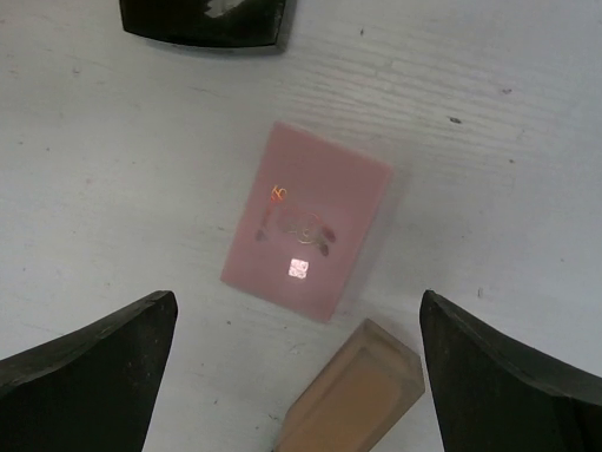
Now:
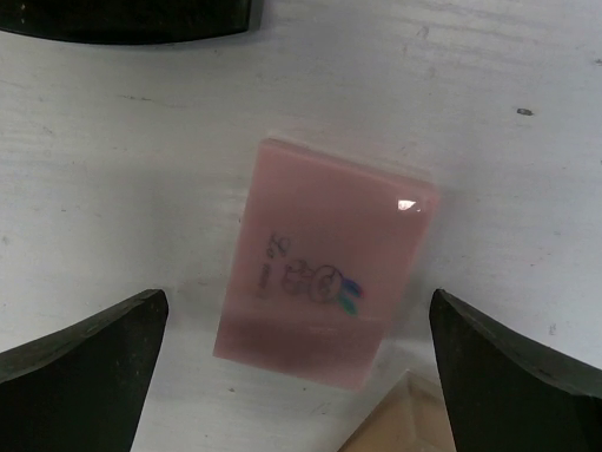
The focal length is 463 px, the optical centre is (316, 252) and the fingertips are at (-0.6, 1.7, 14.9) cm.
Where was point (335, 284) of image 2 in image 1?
[316, 229]
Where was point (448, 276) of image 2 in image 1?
[400, 239]
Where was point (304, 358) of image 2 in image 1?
[287, 289]
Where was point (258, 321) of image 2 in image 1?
[257, 255]
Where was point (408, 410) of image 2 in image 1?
[362, 343]
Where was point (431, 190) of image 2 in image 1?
[389, 169]
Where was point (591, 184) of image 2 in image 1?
[503, 177]
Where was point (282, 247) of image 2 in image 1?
[280, 196]
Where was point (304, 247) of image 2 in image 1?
[296, 198]
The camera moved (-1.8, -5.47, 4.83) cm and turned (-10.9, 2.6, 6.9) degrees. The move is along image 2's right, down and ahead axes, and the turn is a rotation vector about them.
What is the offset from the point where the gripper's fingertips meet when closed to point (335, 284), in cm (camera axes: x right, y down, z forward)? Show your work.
In image 1: (316, 229)
Lens distortion: small
Corrected for the turn = (316, 229) rotated by (10.9, -2.6, -6.9) degrees = (286, 140)
Shift in y = 140 - 284 = -144 px
Pixels from centre = 140 - 252 = -112 px
Depth = (focal length * move down - pixels from centre * move ahead) / shift = (463 * (-5.47) - (-112) * 4.83) / (-144) = (-2532.61 - (-540.96)) / (-144) = -1991.65 / (-144) = 13.8 cm
Right of the camera = (x - centre x) * depth / focal length = (335 - 316) * 13.8 / 463 = 0.6 cm
Down from the camera = (y - centre y) * depth / focal length = (284 - 252) * 13.8 / 463 = 1.0 cm
Offset = (right, down, depth) - fingertips = (0.6, 1.0, 13.8) - (-0.6, 1.7, 14.9) = (1.2, -0.7, -1.1) cm
Between the fingers? maybe
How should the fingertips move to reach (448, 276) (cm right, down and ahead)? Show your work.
In image 1: (400, 239)
Lens distortion: small
Corrected for the turn = (400, 239) rotated by (10.9, -2.6, -6.9) degrees = (373, 141)
Shift in y = 141 - 276 = -135 px
Pixels from centre = 141 - 252 = -111 px
Depth = (focal length * move down - pixels from centre * move ahead) / shift = (463 * (-5.47) - (-111) * 4.83) / (-135) = (-2532.61 - (-536.13)) / (-135) = -1996.48 / (-135) = 14.8 cm
Right of the camera = (x - centre x) * depth / focal length = (448 - 316) * 14.8 / 463 = 4.2 cm
Down from the camera = (y - centre y) * depth / focal length = (276 - 252) * 14.8 / 463 = 0.8 cm
Offset = (right, down, depth) - fingertips = (4.2, 0.8, 14.8) - (-0.6, 1.7, 14.9) = (4.8, -0.9, -0.1) cm
Between the fingers? maybe
